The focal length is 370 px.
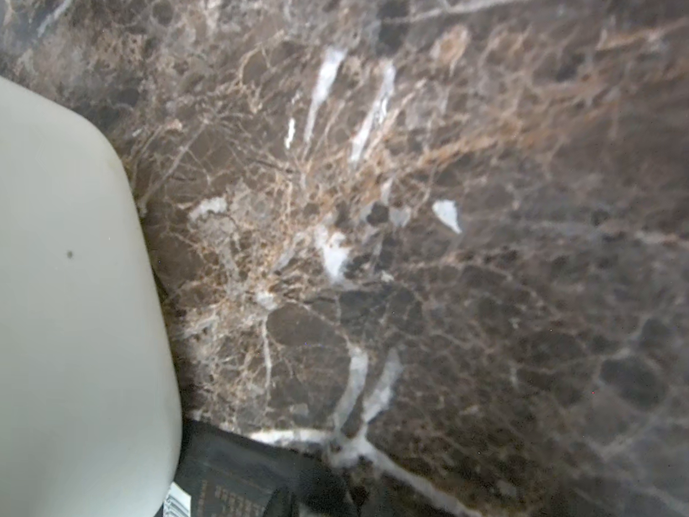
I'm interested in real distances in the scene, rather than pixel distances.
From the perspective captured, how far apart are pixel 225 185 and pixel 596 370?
0.109 meters

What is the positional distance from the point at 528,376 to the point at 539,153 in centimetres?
4.6

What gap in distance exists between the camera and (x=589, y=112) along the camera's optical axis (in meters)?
0.083

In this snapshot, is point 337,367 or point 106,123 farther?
point 106,123

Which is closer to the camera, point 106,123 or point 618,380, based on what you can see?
point 618,380

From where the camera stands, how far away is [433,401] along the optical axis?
0.092 metres

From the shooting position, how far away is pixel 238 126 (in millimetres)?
119

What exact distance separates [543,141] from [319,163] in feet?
0.180

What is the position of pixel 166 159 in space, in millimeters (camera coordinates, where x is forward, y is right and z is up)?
(131, -63, 32)

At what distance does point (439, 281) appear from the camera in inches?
3.66

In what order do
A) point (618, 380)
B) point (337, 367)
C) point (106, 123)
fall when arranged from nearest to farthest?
point (618, 380), point (337, 367), point (106, 123)

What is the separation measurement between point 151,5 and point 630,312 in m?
0.169

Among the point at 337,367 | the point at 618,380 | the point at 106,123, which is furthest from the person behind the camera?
the point at 106,123

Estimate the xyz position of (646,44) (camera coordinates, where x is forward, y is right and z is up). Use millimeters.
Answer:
(80, 59, 39)

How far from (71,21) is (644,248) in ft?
0.690

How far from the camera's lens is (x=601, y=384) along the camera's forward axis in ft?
0.259

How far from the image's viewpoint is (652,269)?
7.7cm

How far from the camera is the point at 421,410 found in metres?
0.093

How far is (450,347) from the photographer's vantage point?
9.1 cm

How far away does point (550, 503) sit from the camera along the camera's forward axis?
81mm

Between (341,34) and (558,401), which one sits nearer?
(558,401)

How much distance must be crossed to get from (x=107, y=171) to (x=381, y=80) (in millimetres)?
89

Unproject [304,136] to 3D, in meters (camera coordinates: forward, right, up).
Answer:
(0.109, -0.012, 0.032)
